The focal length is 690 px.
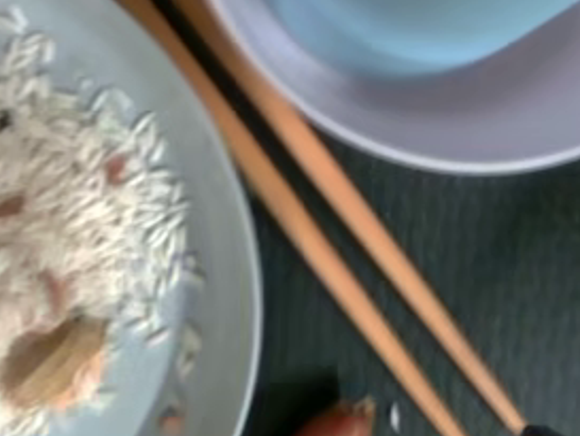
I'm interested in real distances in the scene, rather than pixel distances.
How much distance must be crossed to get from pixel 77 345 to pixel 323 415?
0.068 meters

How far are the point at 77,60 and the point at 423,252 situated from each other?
0.342 feet

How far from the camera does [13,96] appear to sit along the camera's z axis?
16.6 cm

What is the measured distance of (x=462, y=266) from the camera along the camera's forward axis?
0.634 feet

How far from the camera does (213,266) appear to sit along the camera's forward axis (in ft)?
0.587

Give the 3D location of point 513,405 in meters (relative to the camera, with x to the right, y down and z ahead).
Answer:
(0.062, 0.053, 0.199)

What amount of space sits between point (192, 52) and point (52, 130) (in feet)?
0.134

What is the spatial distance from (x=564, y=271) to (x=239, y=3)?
0.119 m

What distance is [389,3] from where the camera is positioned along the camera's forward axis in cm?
12.9

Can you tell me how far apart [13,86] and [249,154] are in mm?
61

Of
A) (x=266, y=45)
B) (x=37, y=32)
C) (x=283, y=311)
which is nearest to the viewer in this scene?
(x=266, y=45)

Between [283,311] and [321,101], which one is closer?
[321,101]

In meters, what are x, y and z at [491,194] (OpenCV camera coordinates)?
(0.054, -0.006, 0.192)

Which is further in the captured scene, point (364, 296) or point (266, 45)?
point (364, 296)

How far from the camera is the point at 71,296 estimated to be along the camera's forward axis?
0.557ft

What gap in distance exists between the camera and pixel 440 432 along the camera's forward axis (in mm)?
198

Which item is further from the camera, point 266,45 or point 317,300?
point 317,300

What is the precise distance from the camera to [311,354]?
0.191 metres

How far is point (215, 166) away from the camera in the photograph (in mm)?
171

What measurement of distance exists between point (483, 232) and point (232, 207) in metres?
0.070

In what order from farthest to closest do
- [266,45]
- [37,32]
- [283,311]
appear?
1. [283,311]
2. [37,32]
3. [266,45]

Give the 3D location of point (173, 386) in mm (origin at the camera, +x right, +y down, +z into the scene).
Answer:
(-32, 45, 183)

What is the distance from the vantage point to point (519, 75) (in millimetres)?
155
